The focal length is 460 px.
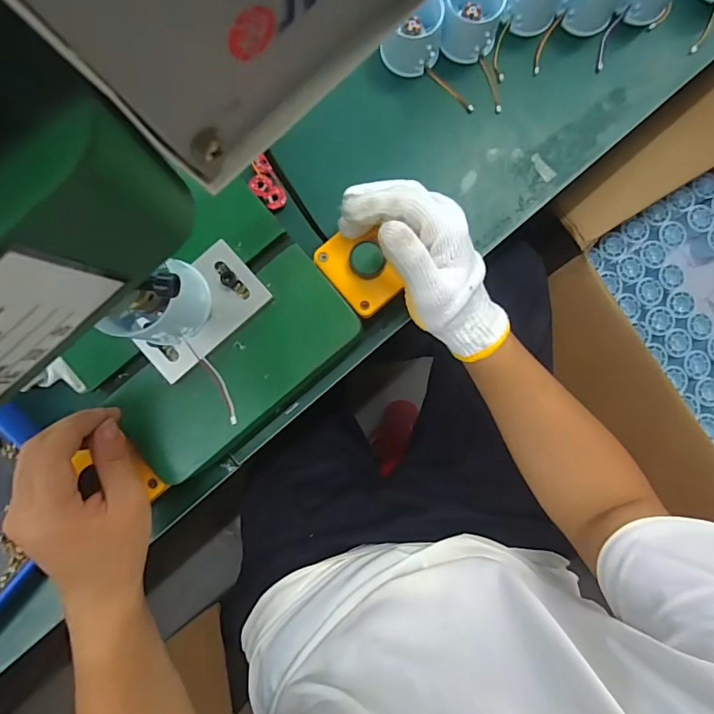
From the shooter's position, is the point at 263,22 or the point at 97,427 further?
the point at 97,427

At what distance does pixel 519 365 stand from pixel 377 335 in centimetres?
12.8

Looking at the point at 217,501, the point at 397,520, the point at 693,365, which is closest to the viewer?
the point at 397,520

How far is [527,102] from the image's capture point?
1.365ft

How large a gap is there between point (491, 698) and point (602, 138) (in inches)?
18.36

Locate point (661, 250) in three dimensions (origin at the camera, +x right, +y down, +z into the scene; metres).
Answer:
(0.618, -0.217, 0.882)

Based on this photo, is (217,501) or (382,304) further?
(217,501)

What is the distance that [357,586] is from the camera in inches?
18.79

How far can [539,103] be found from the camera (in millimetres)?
418

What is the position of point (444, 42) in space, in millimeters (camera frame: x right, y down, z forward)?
(82, -296, 408)

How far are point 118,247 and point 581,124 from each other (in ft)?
1.523

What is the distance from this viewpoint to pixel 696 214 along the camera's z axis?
34.94 inches

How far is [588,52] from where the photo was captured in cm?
41.8

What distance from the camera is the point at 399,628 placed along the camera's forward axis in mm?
405

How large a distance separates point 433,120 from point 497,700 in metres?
0.456

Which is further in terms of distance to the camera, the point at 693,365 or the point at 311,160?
the point at 693,365

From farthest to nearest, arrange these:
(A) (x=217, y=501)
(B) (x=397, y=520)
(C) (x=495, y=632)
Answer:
(A) (x=217, y=501) > (B) (x=397, y=520) > (C) (x=495, y=632)

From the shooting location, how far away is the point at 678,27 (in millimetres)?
417

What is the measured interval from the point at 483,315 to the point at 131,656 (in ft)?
1.175

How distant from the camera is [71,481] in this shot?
0.297 metres

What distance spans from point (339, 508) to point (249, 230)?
342mm

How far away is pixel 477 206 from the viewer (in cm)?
41.2

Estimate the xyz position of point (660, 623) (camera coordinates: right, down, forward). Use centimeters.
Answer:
(18.8, 16.4, 28.2)
